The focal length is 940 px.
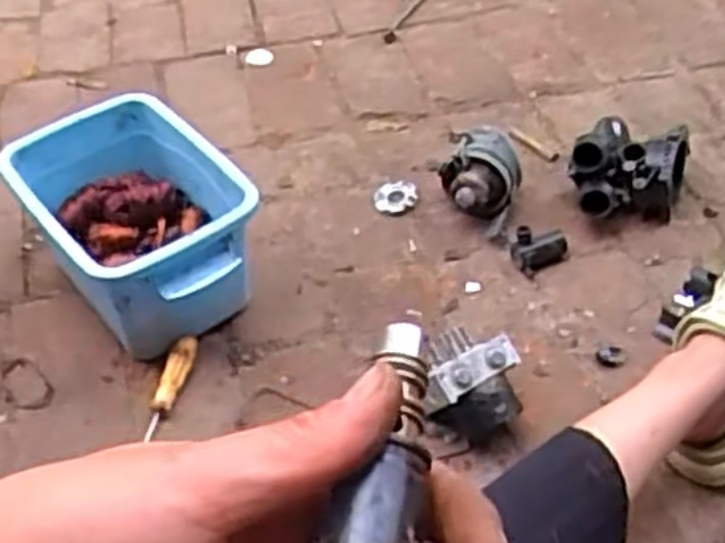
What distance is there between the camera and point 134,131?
1092 mm

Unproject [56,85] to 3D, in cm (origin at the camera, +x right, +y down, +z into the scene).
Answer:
(-46.4, -28.3, 141.7)

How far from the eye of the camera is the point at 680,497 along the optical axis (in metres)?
0.869

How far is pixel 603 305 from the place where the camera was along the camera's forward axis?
3.356 ft

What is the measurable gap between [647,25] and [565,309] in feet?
1.865

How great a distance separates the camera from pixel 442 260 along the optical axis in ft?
3.581

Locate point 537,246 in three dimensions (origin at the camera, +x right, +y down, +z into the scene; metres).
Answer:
(0.196, -0.028, 1.068)

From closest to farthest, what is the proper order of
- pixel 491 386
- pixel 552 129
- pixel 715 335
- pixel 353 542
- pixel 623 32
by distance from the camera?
pixel 353 542 → pixel 715 335 → pixel 491 386 → pixel 552 129 → pixel 623 32

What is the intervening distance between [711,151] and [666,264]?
0.644 feet

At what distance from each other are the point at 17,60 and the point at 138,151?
517mm

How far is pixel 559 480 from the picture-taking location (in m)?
0.706

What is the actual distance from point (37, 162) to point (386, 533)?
37.51 inches

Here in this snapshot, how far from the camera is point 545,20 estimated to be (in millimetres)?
1408

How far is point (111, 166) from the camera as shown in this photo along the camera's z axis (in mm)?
1092

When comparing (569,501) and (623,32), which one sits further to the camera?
(623,32)

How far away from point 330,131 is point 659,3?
53.8 centimetres

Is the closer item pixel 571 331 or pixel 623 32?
pixel 571 331

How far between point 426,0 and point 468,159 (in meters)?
0.462

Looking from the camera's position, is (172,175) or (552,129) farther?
(552,129)

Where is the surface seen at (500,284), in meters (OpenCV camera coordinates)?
(0.153, 0.014, 1.057)

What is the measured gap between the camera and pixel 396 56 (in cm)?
139.1

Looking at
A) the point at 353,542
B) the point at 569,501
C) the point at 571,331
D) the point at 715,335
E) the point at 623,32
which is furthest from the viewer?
the point at 623,32

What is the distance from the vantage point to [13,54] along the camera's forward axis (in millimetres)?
1489
